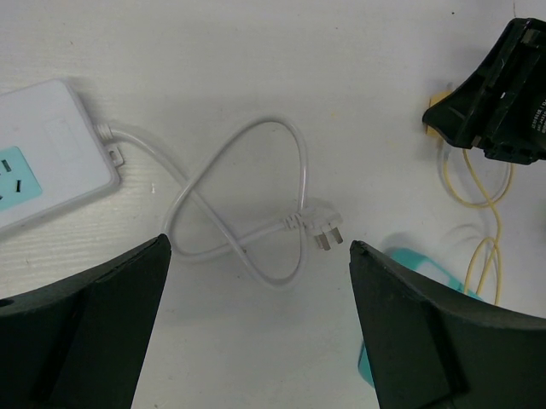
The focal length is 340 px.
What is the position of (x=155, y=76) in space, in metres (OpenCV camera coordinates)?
(-0.093, -0.104, 0.264)

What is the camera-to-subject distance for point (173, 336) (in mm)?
271

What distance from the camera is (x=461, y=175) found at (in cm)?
37.3

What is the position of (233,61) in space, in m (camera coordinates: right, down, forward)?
(-0.033, -0.124, 0.285)

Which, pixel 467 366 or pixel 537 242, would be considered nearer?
pixel 467 366

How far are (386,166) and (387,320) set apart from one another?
0.859 feet

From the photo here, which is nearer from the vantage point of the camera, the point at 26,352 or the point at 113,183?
the point at 26,352

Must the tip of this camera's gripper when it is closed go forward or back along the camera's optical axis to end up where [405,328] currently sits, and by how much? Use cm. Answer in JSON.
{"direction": "back", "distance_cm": 6.2}

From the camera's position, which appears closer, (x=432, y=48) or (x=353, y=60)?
(x=353, y=60)

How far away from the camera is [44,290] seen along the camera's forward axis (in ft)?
0.287

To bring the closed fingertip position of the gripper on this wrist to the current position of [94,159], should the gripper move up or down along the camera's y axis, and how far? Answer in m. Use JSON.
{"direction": "up", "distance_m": 0.049}

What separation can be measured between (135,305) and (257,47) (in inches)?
9.92

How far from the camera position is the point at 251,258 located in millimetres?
292

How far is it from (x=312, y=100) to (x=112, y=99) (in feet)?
0.561

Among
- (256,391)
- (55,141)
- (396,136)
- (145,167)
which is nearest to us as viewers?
(55,141)

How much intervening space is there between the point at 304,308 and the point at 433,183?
0.195 m

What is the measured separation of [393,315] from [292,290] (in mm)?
215

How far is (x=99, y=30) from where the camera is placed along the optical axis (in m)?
0.251

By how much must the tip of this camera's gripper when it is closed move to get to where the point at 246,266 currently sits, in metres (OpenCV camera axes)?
(-0.016, 0.034, 0.141)

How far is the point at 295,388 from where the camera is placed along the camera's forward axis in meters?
0.307

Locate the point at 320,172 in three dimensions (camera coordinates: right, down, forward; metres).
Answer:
(0.045, -0.032, 0.313)

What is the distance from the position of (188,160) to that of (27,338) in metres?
0.220

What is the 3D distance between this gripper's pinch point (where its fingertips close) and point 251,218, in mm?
143

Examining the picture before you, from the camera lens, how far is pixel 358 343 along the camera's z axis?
0.329m

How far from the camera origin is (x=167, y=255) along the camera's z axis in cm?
14.9

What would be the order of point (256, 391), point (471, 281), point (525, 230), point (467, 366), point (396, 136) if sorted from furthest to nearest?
point (525, 230) → point (471, 281) → point (396, 136) → point (256, 391) → point (467, 366)

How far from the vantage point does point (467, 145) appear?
0.287m
